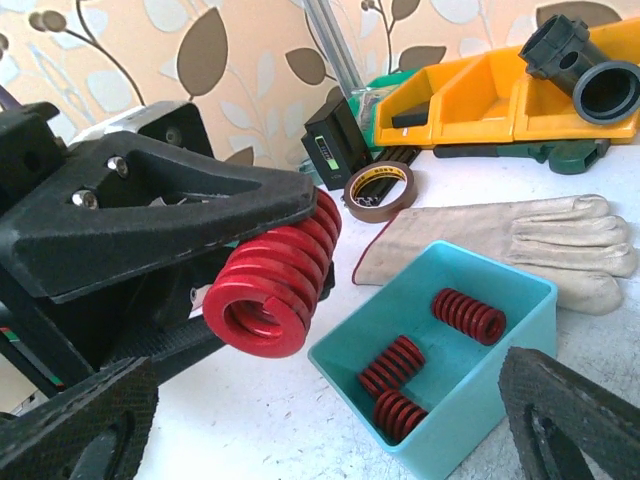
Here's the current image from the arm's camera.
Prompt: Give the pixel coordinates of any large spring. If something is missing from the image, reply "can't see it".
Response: (270, 276)

